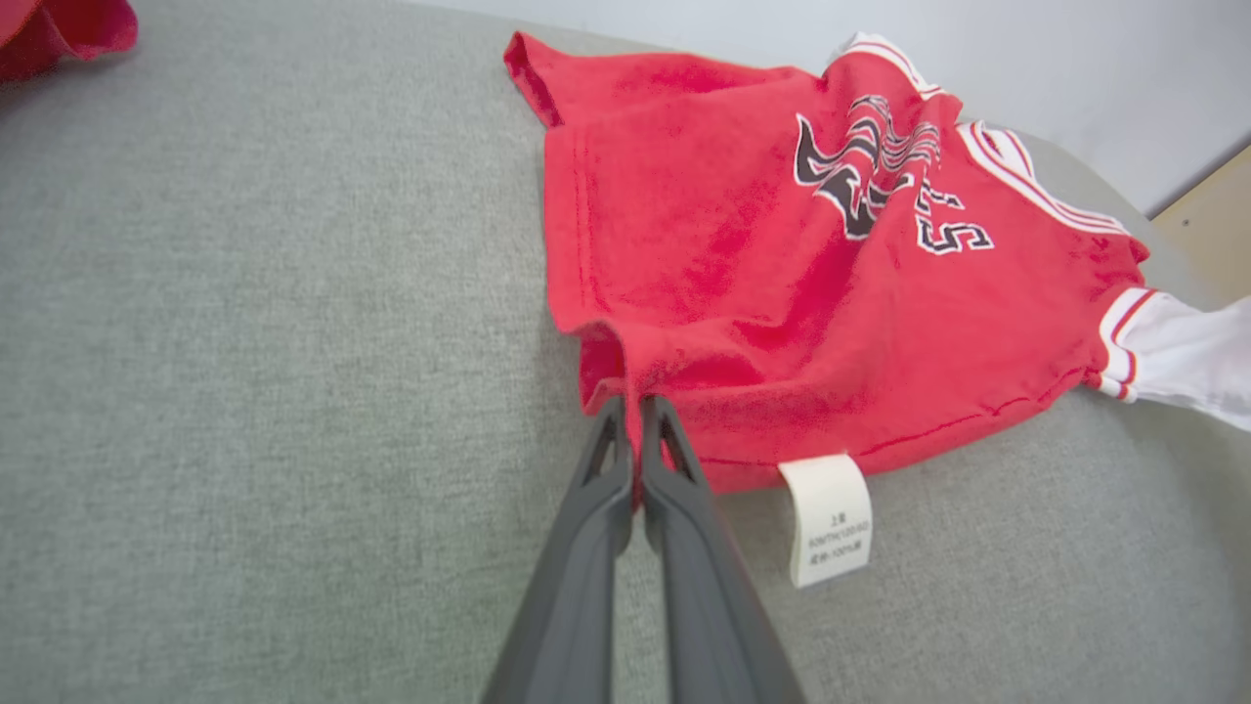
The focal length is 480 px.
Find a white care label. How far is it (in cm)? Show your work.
Position in the image: (828, 519)
Edges: (822, 457), (834, 576)
Size in pixels = sqrt((834 - 822)**2 + (576 - 457)**2) = 120 px
True size ~ 2.8 cm
Distance = focal length * true size / size in pixels = 480 * 2.8 / 120 = 11.2 cm
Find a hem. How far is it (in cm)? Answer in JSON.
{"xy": [565, 235], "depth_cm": 17.0}
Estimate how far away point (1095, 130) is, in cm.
82.9
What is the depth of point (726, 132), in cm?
20.3
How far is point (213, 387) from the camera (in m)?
0.118
